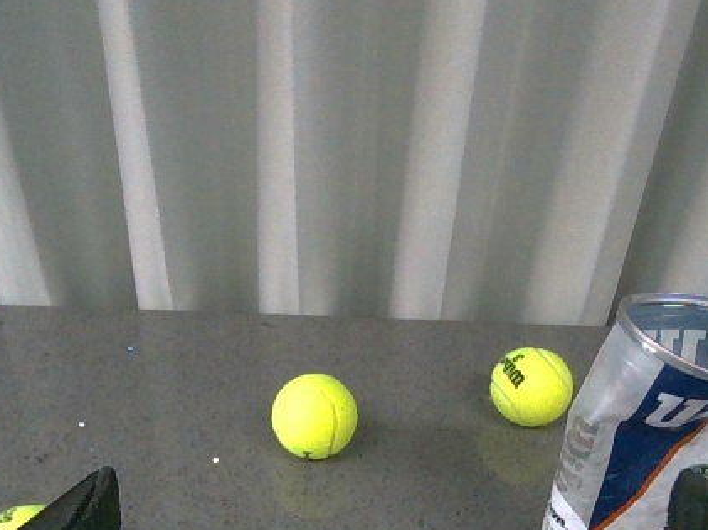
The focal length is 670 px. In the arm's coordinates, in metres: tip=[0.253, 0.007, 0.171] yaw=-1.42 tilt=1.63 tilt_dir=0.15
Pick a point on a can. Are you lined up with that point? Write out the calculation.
Can: at (648, 466)
Where the gripper would land if lowered vertically: below the image
Gap right in the image ≈ 0.157 m
Gap up in the image ≈ 0.197 m
Image right, in the arm's axes = (cos(yaw), sin(yaw)) = (cos(-1.42), sin(-1.42)) = (0.150, -0.989)
Image up, in the arm's axes = (-sin(yaw), cos(yaw)) = (0.989, 0.150)
Move = gap right * image right + gap up * image up = 0.157 * (0.150, -0.989) + 0.197 * (0.989, 0.150) = (0.218, -0.126) m
Goal = tip + move = (0.253, 0.007) + (0.218, -0.126) = (0.471, -0.119) m
Length of the move = sqrt(0.218^2 + (-0.126)^2) = 0.252 m
Lined up (within 0.02 m)? 0.252 >= 0.02, so no
